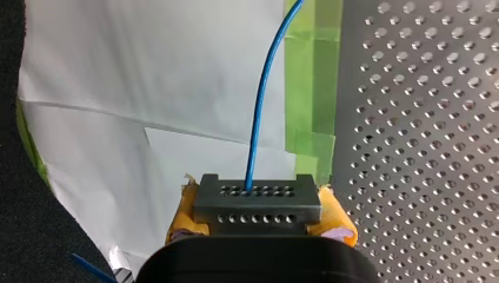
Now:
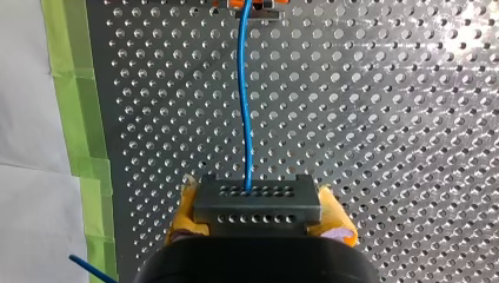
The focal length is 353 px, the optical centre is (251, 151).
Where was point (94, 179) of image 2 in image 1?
[311, 157]
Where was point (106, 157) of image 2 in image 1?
[332, 133]
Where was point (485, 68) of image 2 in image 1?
out of view
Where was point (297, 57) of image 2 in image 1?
out of view
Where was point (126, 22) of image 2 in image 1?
out of view
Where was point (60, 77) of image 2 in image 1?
[294, 38]
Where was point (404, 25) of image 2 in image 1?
out of view
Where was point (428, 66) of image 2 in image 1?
out of view
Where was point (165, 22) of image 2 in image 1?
out of view
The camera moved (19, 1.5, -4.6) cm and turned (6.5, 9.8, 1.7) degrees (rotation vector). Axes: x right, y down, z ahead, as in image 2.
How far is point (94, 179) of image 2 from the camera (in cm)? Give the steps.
Same point in image 1: (311, 157)
Lens distortion: small
Corrected for the turn = (311, 157) rotated by (-6.5, -9.8, -1.7) degrees = (251, 196)
Parallax in x = 251 - 94 = 157 px
Pixels from centre = 251 - 251 = 0 px
Depth = (focal length * move right - pixels from centre * move ahead) / parallax = (353 * 19 - 0 * (-4.6)) / 157 = (6707 - 0) / 157 = 6707 / 157 = 42.7 cm
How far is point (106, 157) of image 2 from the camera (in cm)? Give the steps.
Same point in image 1: (332, 133)
Lens distortion: small
Corrected for the turn = (332, 133) rotated by (-6.5, -9.8, -1.7) degrees = (270, 172)
Parallax in x = 270 - 106 = 164 px
Pixels from centre = 270 - 251 = 19 px
Depth = (focal length * move right - pixels from centre * move ahead) / parallax = (353 * 19 - 19 * (-4.6)) / 164 = (6707 - (-87.4)) / 164 = 6794.4 / 164 = 41.4 cm
